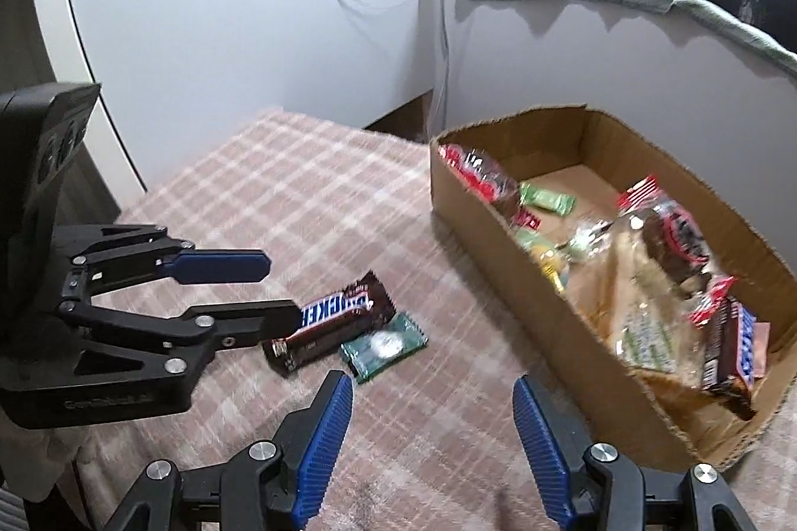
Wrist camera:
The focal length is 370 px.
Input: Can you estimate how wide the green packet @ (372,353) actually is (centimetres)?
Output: 2.2 centimetres.
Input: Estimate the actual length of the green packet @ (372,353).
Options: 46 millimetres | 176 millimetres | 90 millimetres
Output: 46 millimetres
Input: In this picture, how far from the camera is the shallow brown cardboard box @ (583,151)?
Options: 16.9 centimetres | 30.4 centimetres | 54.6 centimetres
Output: 30.4 centimetres
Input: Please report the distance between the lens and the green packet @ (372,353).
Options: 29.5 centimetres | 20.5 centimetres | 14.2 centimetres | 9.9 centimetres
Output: 20.5 centimetres
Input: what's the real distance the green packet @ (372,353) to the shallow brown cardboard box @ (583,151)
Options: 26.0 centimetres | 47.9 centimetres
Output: 26.0 centimetres
